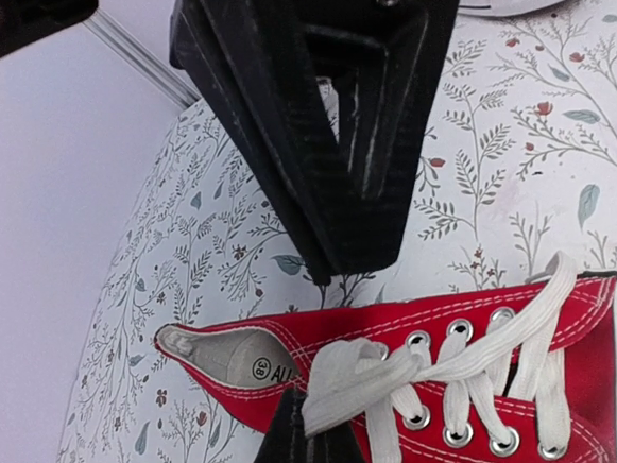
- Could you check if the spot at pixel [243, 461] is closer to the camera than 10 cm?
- no
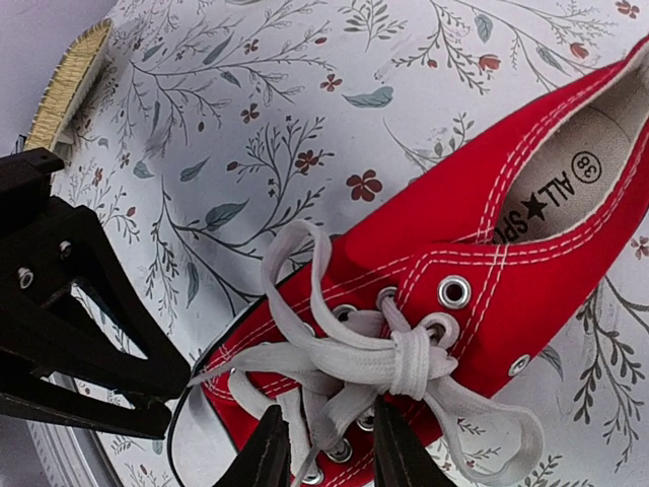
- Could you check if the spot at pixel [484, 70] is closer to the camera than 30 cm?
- yes
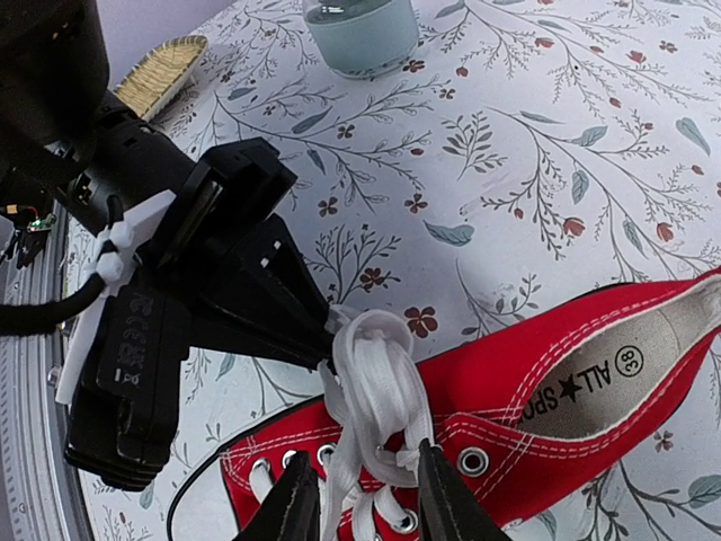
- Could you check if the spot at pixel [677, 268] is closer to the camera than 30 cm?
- yes
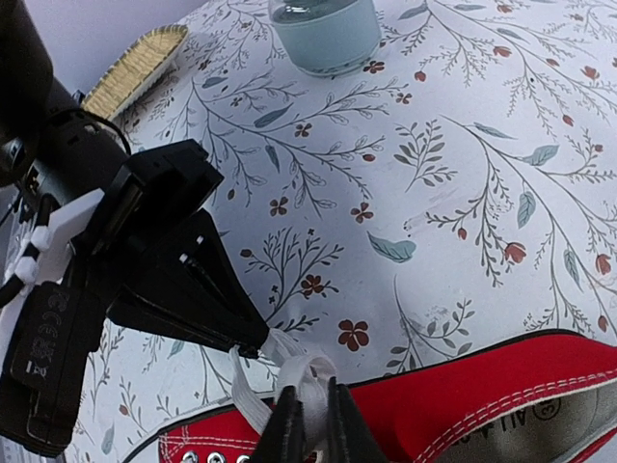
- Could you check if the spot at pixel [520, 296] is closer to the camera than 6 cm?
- no
